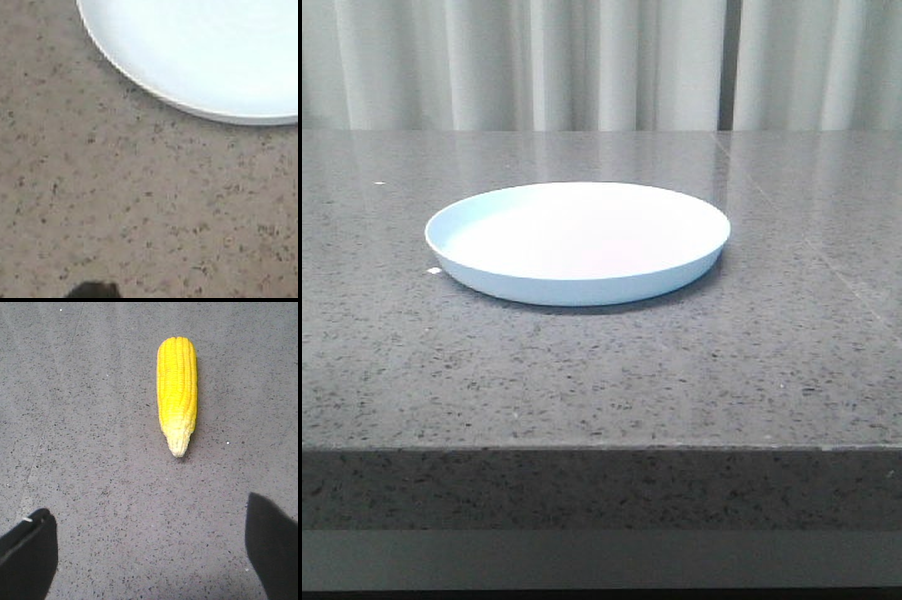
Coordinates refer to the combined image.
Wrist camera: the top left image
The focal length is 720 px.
Input: Quick one: depth of the spot at (165, 242)? In centimetres, please. Number only.
Output: 30.9
Input: am i right that the spot at (30, 284) is further from camera than the spot at (15, 82)
Output: No
Input: how far the spot at (134, 162) from the spot at (97, 244)
In centimetres, please. Number only.
Output: 4.2
Input: Could you check if the spot at (44, 216) is closer to the camera than 20 cm?
Output: No
Input: What's the depth of the spot at (97, 244) in this frame? In centimetres, please. Number only.
Output: 31.3
